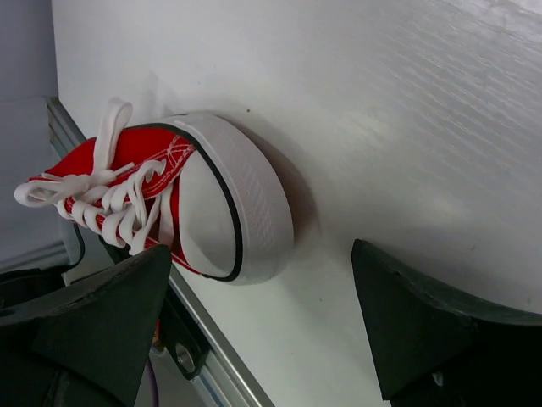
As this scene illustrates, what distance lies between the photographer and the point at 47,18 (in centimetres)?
38.3

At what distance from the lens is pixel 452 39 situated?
0.335ft

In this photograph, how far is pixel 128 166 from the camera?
0.650ft

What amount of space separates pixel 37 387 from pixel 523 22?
0.477 ft

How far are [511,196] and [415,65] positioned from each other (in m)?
0.052

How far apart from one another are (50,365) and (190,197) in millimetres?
99

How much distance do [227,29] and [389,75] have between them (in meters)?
0.096

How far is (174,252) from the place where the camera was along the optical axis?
17.7 centimetres

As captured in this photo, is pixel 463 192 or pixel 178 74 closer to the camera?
pixel 463 192

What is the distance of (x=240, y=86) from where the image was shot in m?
0.178

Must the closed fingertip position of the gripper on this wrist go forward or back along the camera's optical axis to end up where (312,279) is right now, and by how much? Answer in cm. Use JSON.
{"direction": "forward", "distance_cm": 2.8}

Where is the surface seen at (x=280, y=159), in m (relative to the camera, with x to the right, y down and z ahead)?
(0.004, -0.023, 0.169)

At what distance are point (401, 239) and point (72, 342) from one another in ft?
0.376

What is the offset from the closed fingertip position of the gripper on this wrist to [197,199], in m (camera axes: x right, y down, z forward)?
(-0.030, -0.022, 0.009)

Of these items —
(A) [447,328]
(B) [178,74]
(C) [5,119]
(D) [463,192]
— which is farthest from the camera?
(C) [5,119]

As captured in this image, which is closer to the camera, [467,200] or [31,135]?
[467,200]

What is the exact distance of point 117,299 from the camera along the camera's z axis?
98mm

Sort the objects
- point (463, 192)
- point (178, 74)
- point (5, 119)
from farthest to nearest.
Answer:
1. point (5, 119)
2. point (178, 74)
3. point (463, 192)

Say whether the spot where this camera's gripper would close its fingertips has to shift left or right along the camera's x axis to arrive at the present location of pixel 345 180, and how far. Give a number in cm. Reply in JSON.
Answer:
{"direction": "right", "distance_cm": 3.7}

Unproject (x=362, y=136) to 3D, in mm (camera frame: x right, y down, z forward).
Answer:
(36, -28, 134)

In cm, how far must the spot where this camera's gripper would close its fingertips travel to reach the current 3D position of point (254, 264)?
0.9

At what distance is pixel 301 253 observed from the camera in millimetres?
178

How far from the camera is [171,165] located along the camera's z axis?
0.547ft

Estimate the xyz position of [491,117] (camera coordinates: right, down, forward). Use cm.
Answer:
(6.6, -2.7, 10.0)

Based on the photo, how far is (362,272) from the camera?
0.440ft

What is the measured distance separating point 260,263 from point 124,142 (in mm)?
120

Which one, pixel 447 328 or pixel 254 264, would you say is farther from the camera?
pixel 254 264
